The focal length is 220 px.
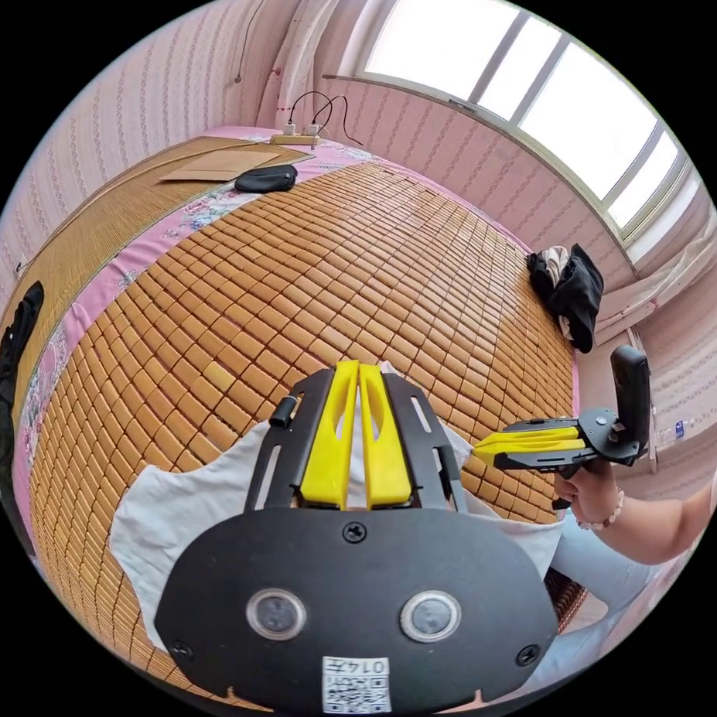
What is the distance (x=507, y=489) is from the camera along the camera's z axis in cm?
18.6

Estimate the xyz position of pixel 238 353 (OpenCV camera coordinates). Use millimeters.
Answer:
(-118, -6, 195)

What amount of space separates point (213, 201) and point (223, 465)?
18.12 inches

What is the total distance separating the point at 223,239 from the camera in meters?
0.259

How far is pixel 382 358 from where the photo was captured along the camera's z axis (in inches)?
8.98

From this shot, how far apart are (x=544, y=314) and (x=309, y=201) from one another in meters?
0.545

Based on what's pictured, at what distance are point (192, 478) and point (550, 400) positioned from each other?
46.6 cm

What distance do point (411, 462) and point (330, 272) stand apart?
0.253 m

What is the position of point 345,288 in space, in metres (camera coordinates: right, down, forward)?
(-0.017, -0.087, 0.261)

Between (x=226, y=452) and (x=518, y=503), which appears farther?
(x=518, y=503)

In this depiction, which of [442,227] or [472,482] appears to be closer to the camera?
[472,482]

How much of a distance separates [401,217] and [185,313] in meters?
0.417

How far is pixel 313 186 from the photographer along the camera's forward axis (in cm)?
38.5

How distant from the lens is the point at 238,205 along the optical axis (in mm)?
307

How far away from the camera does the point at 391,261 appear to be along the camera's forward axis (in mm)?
307

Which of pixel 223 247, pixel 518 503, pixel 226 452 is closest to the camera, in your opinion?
pixel 226 452

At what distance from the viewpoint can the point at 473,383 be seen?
0.241 m

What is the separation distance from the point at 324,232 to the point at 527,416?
0.404 meters

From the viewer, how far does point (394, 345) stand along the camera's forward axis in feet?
0.785

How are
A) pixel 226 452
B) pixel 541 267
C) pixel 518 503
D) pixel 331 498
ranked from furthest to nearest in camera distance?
1. pixel 541 267
2. pixel 518 503
3. pixel 226 452
4. pixel 331 498

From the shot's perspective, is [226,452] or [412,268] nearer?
[226,452]

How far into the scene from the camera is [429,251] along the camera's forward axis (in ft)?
1.134

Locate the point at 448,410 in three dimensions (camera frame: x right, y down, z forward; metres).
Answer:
(0.097, 0.056, 0.218)
